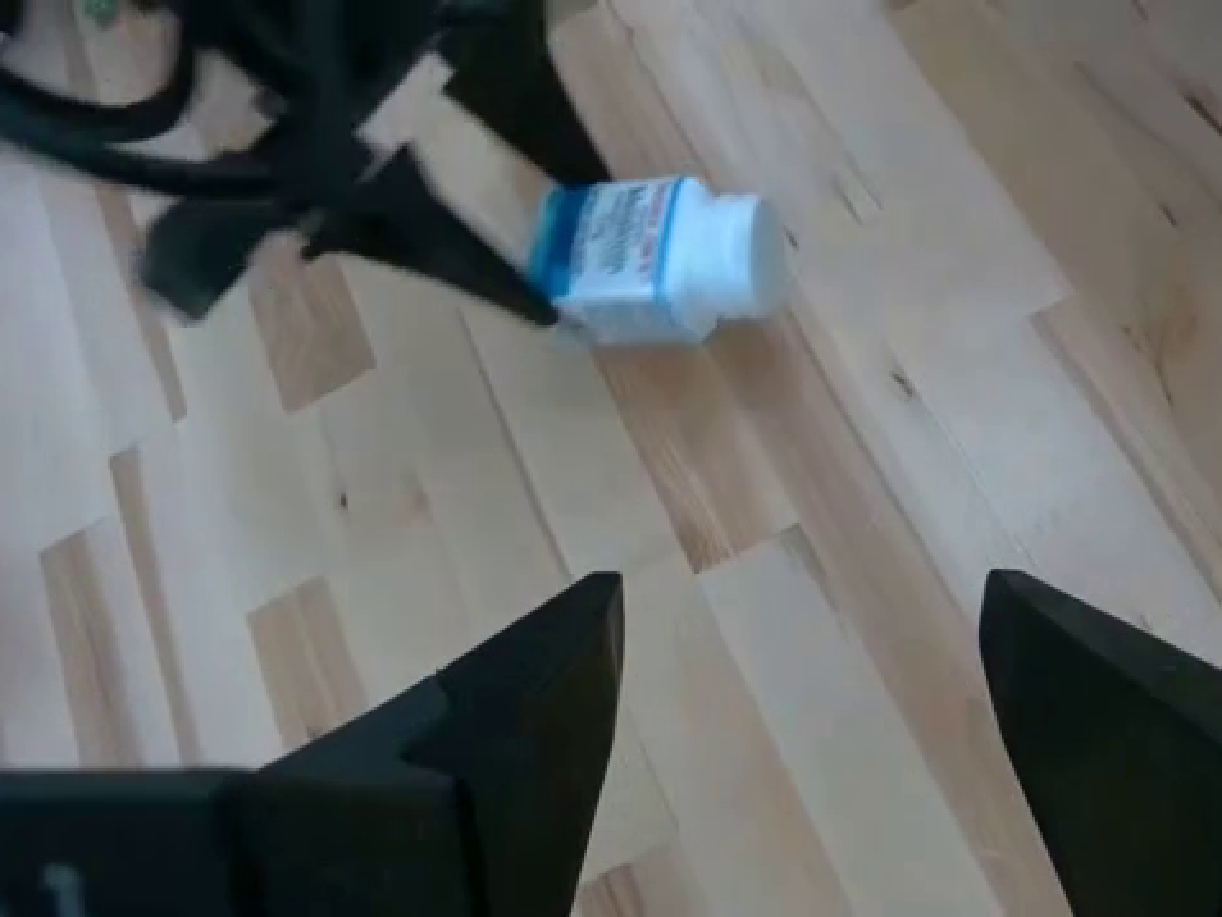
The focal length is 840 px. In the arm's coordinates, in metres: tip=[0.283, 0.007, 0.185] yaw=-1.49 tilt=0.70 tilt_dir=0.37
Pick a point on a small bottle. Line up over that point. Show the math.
Small bottle: at (659, 254)
Spot straight below the gripper: (894, 687)
Error right in the picture: about -0.061 m
Error up in the picture: about 0.128 m
Picture right, in the arm's axes = (cos(yaw), sin(yaw)) = (cos(-1.49), sin(-1.49)) = (0.081, -0.997)
Picture up, in the arm's axes = (-sin(yaw), cos(yaw)) = (0.997, 0.081)
Move = error right * picture right + error up * picture up = -0.061 * (0.081, -0.997) + 0.128 * (0.997, 0.081) = (0.123, 0.071) m
Target = tip + move = (0.283, 0.007) + (0.123, 0.071) = (0.406, 0.078) m
Length of the move = sqrt(0.123^2 + 0.071^2) = 0.142 m
Lined up before moving (within 0.02 m)? 0.142 >= 0.02, so no
